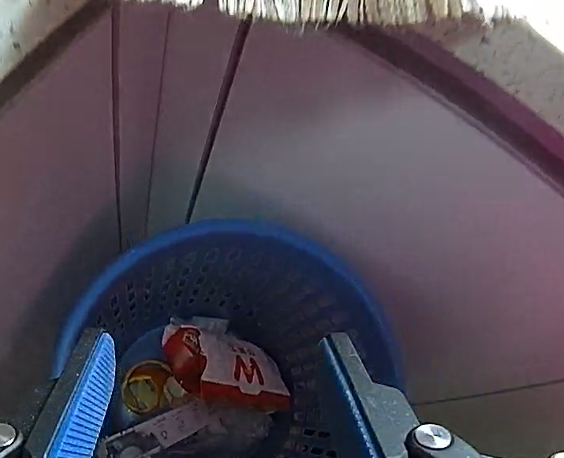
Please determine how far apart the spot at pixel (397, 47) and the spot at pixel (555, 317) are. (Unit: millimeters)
227mm.
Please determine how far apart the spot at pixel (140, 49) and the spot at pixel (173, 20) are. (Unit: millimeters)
30mm.
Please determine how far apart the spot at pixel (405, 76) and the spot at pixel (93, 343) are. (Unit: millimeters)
186mm.
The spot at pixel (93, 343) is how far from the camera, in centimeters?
10.3cm.
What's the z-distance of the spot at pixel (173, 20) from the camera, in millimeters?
256mm.
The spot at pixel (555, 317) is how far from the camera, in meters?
0.311m.
